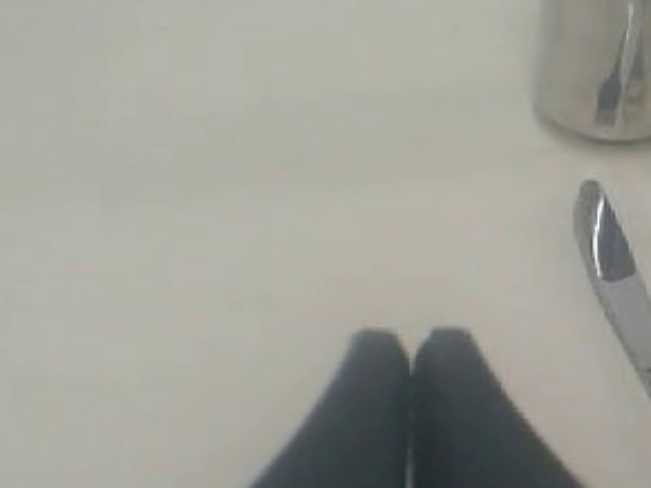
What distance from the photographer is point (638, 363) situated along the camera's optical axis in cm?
35.6

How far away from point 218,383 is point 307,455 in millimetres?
272

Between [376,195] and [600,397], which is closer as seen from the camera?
[600,397]

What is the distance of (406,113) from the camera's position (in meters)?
0.480

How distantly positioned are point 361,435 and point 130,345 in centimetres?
28.9

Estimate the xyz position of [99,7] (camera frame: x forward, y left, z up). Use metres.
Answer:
(0.560, 0.114, 0.119)

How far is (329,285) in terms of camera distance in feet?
1.289

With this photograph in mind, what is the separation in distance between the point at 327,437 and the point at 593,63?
36.1cm

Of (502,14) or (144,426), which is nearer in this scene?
(144,426)

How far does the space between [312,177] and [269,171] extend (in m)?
0.018

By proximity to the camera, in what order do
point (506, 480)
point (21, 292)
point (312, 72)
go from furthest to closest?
1. point (312, 72)
2. point (21, 292)
3. point (506, 480)

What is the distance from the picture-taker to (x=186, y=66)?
514mm

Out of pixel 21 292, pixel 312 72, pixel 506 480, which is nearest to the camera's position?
pixel 506 480

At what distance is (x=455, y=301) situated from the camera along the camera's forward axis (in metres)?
0.385

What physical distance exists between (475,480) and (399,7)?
1.620ft

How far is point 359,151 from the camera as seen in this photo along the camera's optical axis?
458mm

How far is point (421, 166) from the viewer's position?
447 mm

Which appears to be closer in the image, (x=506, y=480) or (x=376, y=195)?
(x=506, y=480)

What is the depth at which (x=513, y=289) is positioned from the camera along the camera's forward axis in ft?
1.273

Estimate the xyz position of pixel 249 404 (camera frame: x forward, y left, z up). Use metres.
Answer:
(0.351, 0.023, -0.049)

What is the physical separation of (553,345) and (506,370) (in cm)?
2.0

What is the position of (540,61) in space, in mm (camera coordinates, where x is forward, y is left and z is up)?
(456, -91, 77)

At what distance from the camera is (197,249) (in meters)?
0.410
